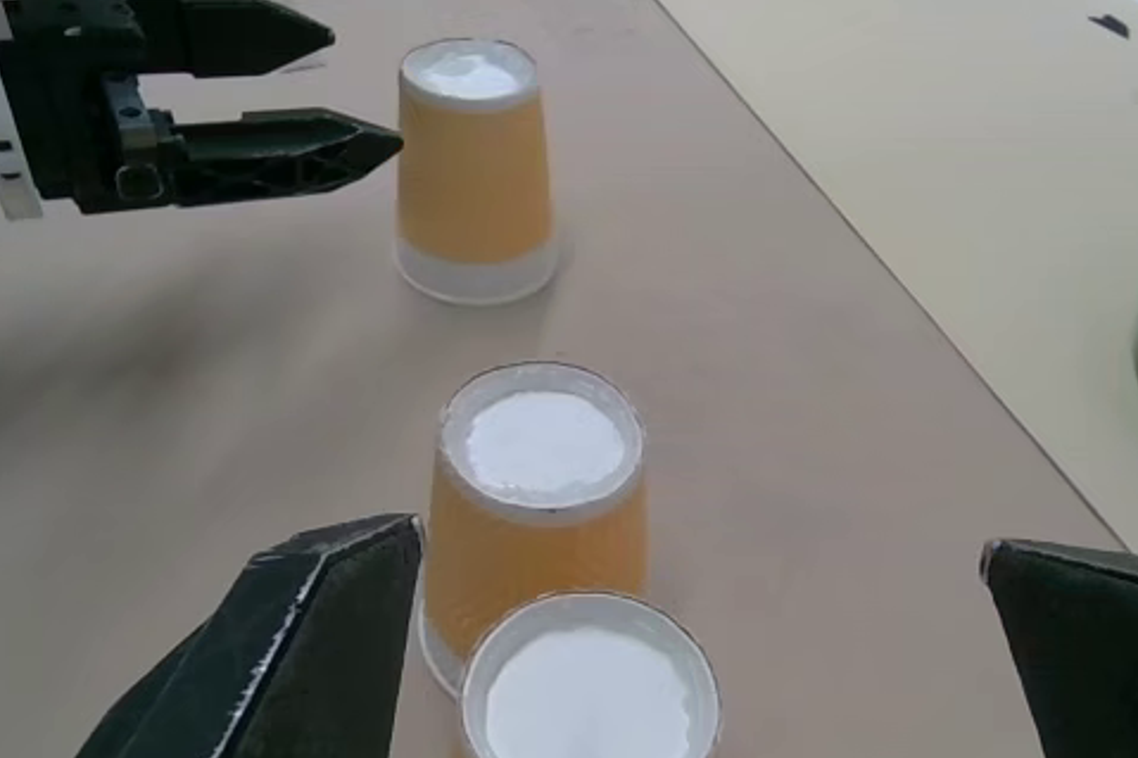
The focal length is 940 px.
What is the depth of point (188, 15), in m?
0.330
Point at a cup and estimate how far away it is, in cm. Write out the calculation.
Pixel: (473, 172)
Opposite edges: (477, 41), (477, 302)
Size in pixels = 302 - 41 = 261 px
Physical size: about 10.2 cm
Distance from the camera = focal length * physical size / size in pixels = 940 * 10.2 / 261 = 36.7 cm
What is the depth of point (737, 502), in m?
0.342
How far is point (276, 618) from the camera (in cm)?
6.9
